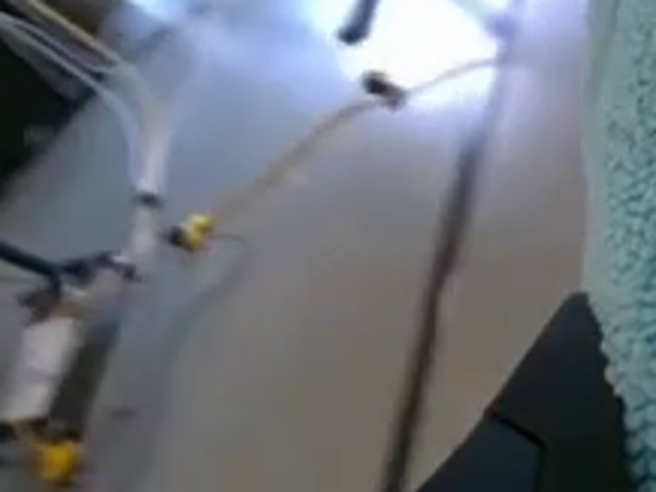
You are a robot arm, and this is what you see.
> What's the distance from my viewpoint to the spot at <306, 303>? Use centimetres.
228.0 cm or so.
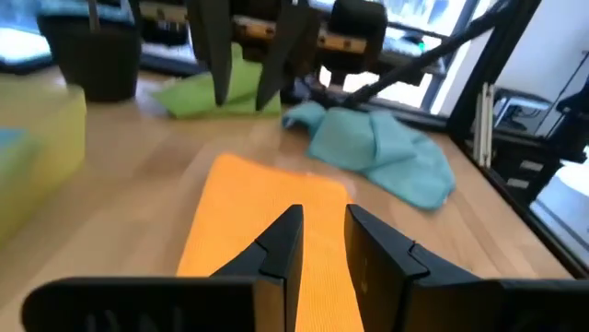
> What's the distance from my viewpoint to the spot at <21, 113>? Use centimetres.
28.2 cm or so.
